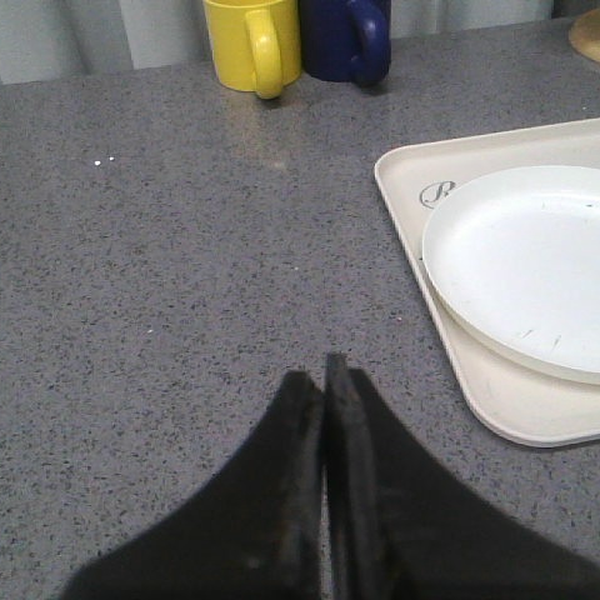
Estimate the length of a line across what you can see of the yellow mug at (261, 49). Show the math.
Actual size ~ 8.1 cm
Edges: (213, 49), (299, 49)
Apparent size = 299 - 213 = 86 px
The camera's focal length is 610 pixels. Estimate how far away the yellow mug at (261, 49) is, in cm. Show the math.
Distance from the camera = focal length * actual size / apparent size = 610 * 8.1 / 86 = 57.5 cm
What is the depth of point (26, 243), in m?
0.436
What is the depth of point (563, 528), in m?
0.266
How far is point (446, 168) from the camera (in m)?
0.474
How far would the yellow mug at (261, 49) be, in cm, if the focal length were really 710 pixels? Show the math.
Distance from the camera = focal length * actual size / apparent size = 710 * 8.1 / 86 = 66.9 cm
